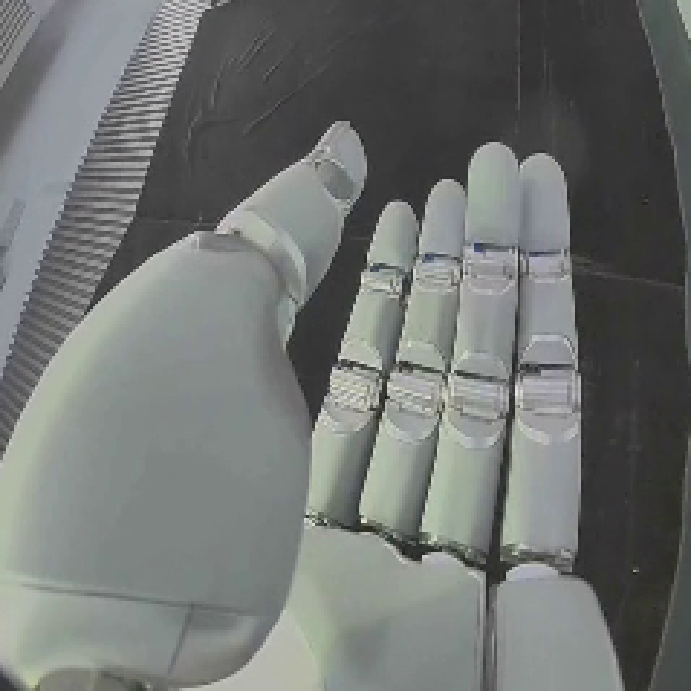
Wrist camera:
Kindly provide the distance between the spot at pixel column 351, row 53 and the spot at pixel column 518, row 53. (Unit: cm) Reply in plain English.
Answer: The distance of the spot at pixel column 351, row 53 from the spot at pixel column 518, row 53 is about 43.5 centimetres.
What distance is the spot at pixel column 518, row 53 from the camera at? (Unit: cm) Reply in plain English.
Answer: From where the picture was taken, the spot at pixel column 518, row 53 is about 81.8 centimetres away.
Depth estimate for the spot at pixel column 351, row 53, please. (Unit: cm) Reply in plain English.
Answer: Measured from the camera, the spot at pixel column 351, row 53 is 93.1 centimetres away.
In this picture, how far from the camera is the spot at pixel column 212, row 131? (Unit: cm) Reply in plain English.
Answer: The spot at pixel column 212, row 131 sits 101.0 centimetres from the camera.
